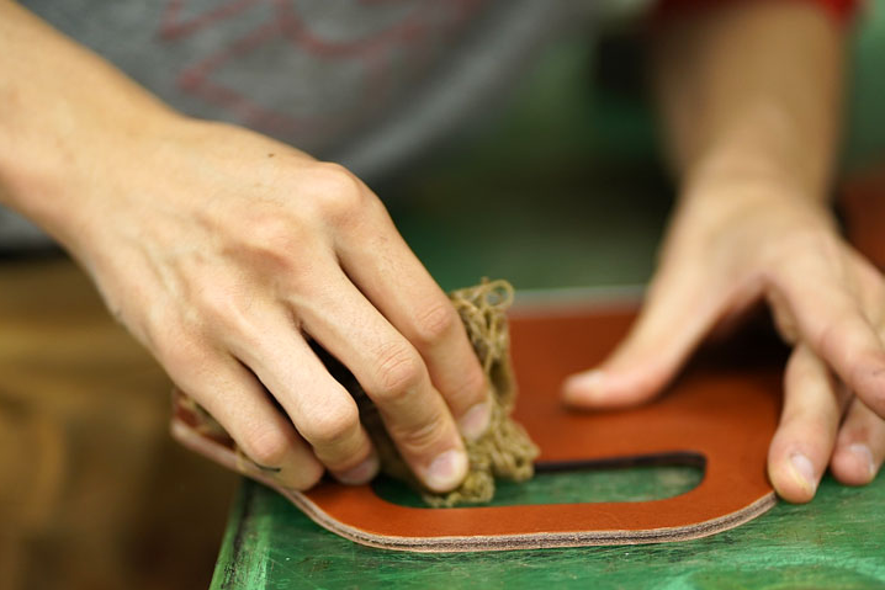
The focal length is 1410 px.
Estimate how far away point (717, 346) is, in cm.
62.8
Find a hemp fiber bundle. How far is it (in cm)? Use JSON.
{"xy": [502, 429], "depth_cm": 53.2}
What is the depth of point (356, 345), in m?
0.482
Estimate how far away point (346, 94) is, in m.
0.737
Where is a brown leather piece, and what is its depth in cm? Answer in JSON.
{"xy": [599, 440], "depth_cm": 56.3}
